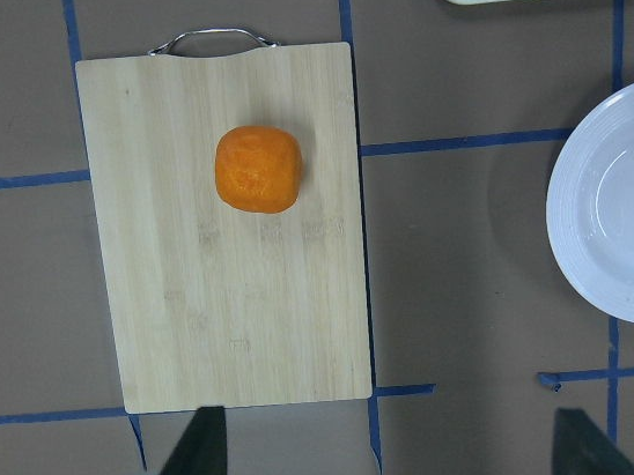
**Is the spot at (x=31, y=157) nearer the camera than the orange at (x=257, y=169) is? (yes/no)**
no

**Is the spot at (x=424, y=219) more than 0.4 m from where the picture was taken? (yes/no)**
yes

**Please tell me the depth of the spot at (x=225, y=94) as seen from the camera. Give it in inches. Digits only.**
19.0

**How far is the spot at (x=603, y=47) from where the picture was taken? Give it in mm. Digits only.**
469

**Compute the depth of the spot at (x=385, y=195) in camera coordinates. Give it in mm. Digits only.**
500

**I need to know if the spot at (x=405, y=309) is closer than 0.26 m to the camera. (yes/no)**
no

